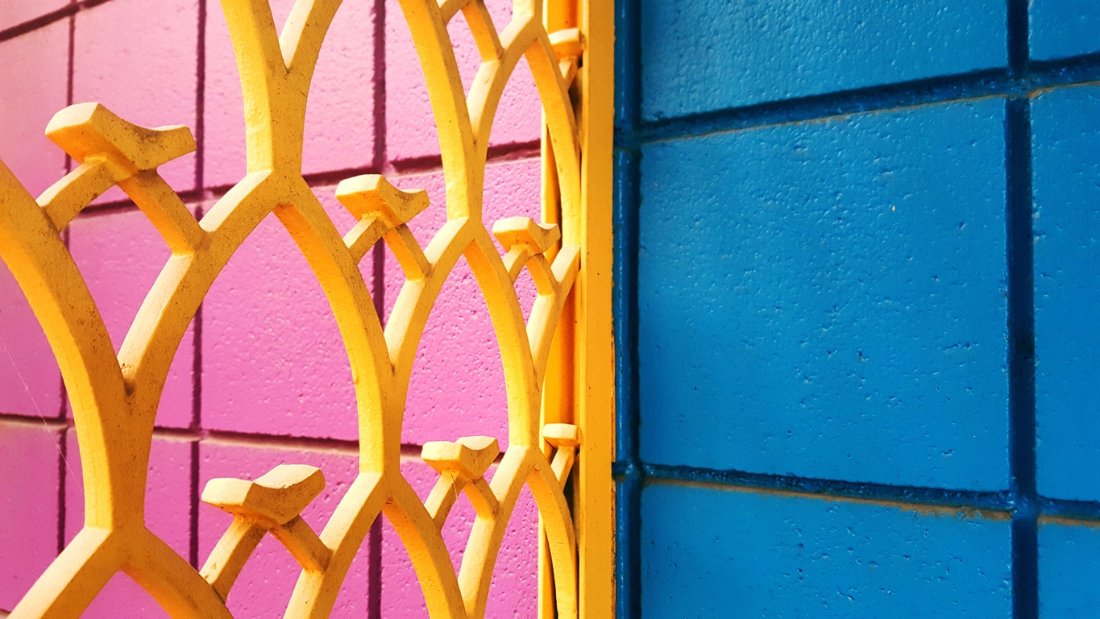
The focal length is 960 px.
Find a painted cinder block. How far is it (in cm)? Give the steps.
Pixel: (829, 301)
Edge pixels: (641, 386), (1001, 218)
Apparent size = √((1001 - 641)² + (386 - 218)²) = 397 px
Real size ≈ 21.5 cm
Distance = focal length × real size / apparent size = 960 × 21.5 / 397 = 52.0 cm
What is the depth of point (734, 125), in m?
0.551
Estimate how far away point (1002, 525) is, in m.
0.476
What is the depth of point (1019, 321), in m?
0.477
